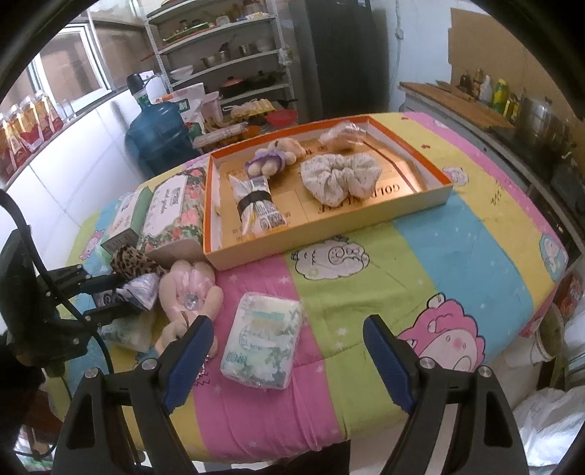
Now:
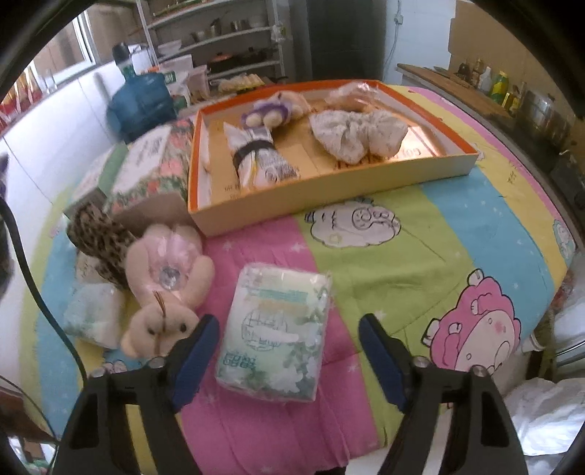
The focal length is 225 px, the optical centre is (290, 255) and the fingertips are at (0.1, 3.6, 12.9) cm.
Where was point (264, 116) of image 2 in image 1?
[262, 166]
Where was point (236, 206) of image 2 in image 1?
[239, 249]
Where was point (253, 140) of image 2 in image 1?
[253, 191]
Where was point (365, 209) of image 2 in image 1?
[340, 247]
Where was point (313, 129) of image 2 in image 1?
[302, 177]
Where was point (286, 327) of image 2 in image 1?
[268, 337]
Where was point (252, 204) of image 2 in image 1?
[251, 247]
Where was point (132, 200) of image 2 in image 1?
[161, 243]
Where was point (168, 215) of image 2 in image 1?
[189, 254]
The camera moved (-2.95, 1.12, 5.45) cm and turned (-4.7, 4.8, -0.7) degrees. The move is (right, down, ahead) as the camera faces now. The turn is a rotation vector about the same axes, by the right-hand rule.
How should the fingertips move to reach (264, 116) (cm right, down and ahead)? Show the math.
Same point in image 1: (262, 166)
Lens distortion: too large to triangulate
Estimated depth ≈ 21.2 cm
Right of the camera ≈ -2.8 cm
Down from the camera ≈ -15.3 cm
Offset = (right, down, depth) - fingertips = (-2.8, -15.3, 21.2) - (0.1, 3.6, 12.9) = (-2.9, -18.9, 8.3) cm
If I closed now, would that point be between the fingertips? no
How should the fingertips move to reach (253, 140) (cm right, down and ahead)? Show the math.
Same point in image 1: (253, 191)
Lens distortion: too large to triangulate
Estimated depth ≈ 18.7 cm
Right of the camera ≈ -3.3 cm
Down from the camera ≈ -10.6 cm
Offset = (right, down, depth) - fingertips = (-3.3, -10.6, 18.7) - (0.1, 3.6, 12.9) = (-3.4, -14.2, 5.8) cm
If I closed now, would that point be between the fingertips? no
